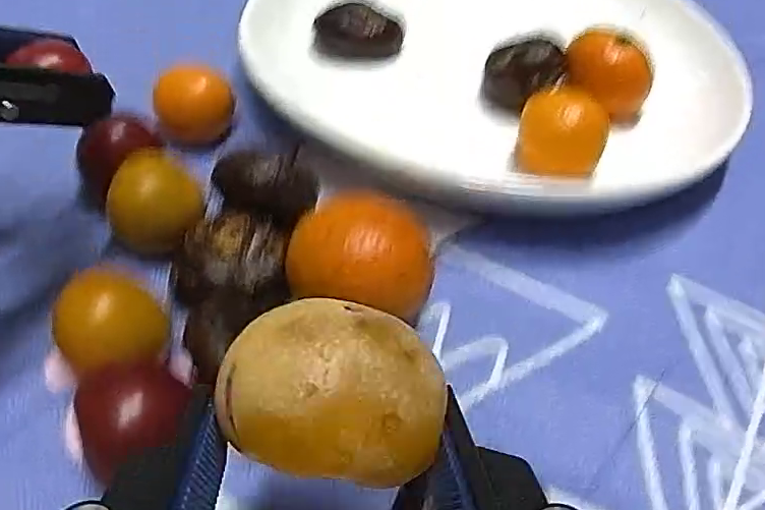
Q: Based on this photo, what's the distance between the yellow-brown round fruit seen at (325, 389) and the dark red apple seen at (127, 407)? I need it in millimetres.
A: 78 mm
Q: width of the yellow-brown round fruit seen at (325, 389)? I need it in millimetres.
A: 38 mm
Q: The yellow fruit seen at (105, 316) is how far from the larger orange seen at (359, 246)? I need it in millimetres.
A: 77 mm
